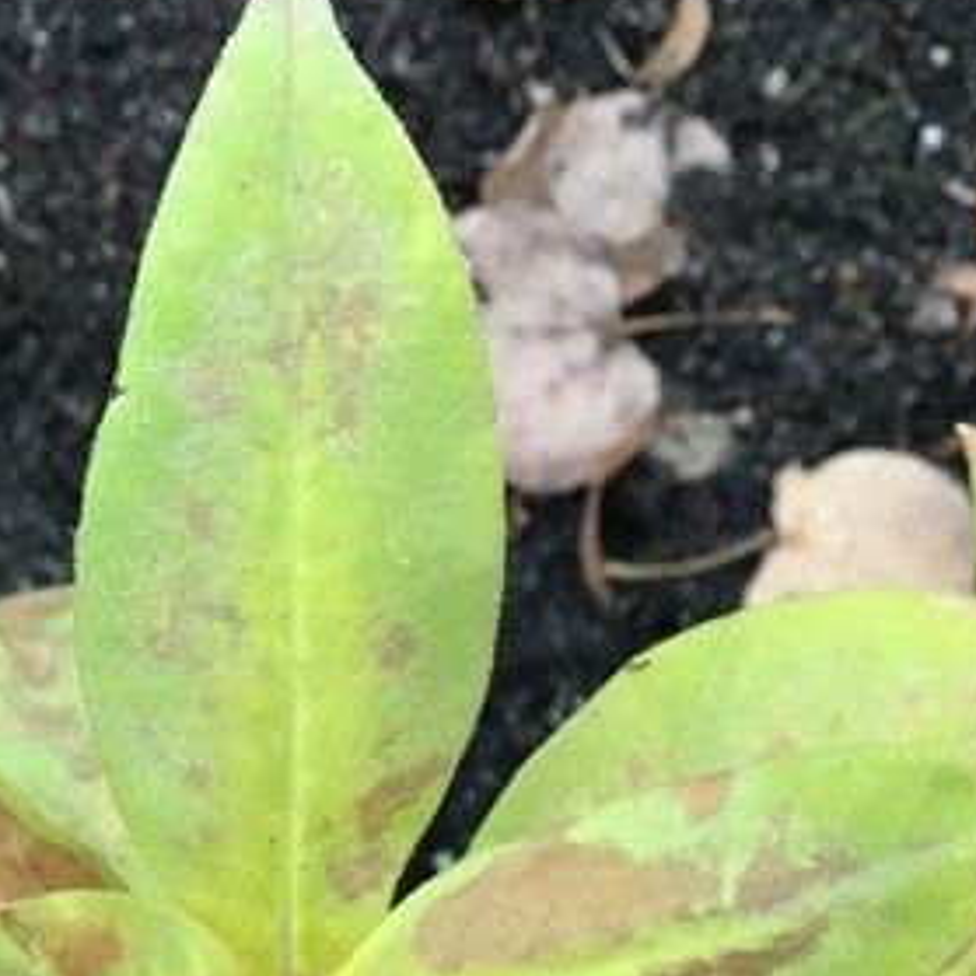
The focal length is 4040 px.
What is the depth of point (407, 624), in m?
0.317
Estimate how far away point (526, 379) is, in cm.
45.0
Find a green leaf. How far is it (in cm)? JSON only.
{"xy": [288, 512], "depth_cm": 31.4}
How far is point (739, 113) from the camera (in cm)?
45.9
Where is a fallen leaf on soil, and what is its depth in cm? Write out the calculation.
Position in the image: (578, 278)
Edge pixels: (543, 494), (610, 96)
Size in pixels = sqrt((610 - 543)^2 + (494 - 96)^2) = 404 px
Real size: about 4.5 cm
Depth = focal length * real size / size in pixels = 4040 * 4.5 / 404 = 45.0 cm
